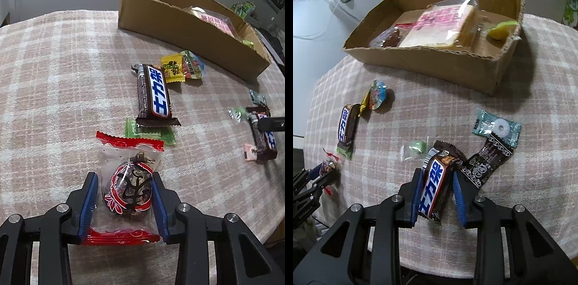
Report the depth value at the colourful jelly cup near (193, 63). Roughly is fine. Use a full sentence.
In this image, the depth of the colourful jelly cup near (193, 63) is roughly 18 centimeters.
How far is the cardboard box near (180, 27) beyond the checked tablecloth near (19, 90) as seen from the camera? Roughly is fine. Use a full sentence.
The extra depth of the cardboard box near (180, 27) over the checked tablecloth near (19, 90) is 5 centimeters.
How far back from the lens is the point at (180, 173)? Roughly is fine. Use a full sentence.
The point at (180, 173) has a depth from the camera of 15 centimeters.
For this image, determine the depth of the point at (25, 165). Roughly is fine. Use a full sentence.
The z-distance from the camera to the point at (25, 165) is 11 centimeters.
